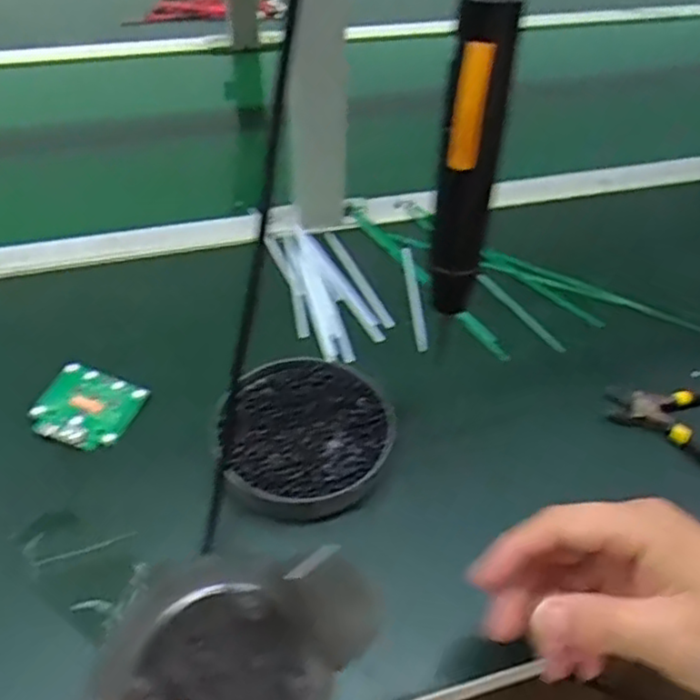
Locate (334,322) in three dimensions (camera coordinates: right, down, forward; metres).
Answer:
(-0.012, -0.022, 0.546)

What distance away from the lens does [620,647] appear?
0.955ft

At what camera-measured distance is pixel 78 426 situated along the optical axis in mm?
462

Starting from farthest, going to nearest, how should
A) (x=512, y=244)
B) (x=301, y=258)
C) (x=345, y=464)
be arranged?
(x=512, y=244) > (x=301, y=258) > (x=345, y=464)

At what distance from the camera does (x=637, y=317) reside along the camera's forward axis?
21.93 inches

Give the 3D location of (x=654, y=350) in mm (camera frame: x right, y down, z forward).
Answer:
(236, 0, 527)

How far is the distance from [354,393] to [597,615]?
0.727 feet

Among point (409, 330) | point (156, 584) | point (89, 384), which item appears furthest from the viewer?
point (409, 330)

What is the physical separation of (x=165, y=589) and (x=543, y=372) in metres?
0.296

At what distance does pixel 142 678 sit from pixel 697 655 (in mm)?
220

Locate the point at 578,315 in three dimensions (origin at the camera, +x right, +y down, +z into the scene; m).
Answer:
(0.186, -0.028, 0.553)

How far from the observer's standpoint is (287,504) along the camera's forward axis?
0.409 meters

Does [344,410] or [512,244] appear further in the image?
[512,244]

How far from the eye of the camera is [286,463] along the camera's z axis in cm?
43.4

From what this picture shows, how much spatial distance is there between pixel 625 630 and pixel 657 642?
1.4 cm

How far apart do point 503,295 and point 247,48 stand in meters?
0.614

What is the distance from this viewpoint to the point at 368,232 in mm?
633

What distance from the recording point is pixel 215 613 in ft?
0.866

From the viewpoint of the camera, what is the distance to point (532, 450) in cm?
46.6

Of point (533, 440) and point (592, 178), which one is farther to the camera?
point (592, 178)

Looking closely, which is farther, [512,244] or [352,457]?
[512,244]

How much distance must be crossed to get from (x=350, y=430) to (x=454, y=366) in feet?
0.342

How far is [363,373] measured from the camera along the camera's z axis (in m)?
0.493
